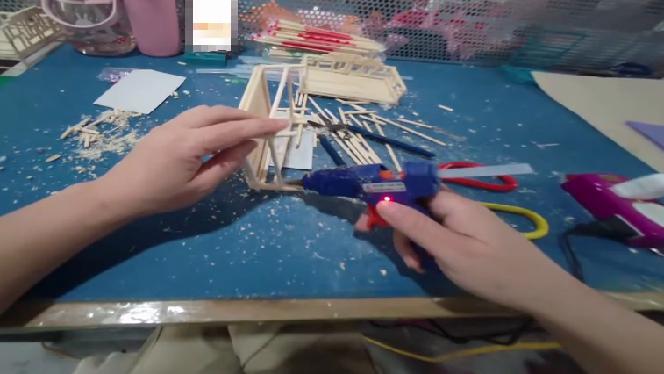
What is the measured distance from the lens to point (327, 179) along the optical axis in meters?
0.232

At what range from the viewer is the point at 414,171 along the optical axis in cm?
20.3

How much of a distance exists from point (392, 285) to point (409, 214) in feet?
0.303

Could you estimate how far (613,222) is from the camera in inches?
14.32

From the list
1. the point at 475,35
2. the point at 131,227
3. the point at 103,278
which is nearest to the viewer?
the point at 103,278

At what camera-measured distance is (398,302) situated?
0.834 feet

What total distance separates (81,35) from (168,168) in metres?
0.478

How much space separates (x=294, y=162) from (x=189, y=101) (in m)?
0.201

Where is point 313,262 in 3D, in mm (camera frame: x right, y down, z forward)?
(-18, 79, 248)

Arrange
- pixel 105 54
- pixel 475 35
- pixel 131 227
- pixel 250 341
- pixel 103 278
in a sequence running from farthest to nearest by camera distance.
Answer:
pixel 475 35 → pixel 105 54 → pixel 250 341 → pixel 131 227 → pixel 103 278

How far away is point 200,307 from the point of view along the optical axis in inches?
7.81

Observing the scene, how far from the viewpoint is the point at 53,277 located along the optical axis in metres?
0.175

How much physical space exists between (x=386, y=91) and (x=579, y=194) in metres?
0.282

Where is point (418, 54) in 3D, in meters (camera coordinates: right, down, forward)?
(0.183, -0.379, 0.610)

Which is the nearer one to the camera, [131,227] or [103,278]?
[103,278]

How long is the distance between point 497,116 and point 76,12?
2.291 ft

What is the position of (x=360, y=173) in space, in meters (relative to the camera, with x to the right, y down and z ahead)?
(0.019, -0.015, 0.219)

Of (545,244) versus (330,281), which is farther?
(545,244)

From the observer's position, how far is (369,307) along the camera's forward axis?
244 mm

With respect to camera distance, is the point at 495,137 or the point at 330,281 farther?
the point at 495,137

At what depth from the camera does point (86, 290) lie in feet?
0.589

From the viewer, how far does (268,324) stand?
1.120ft

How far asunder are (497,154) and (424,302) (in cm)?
28.8
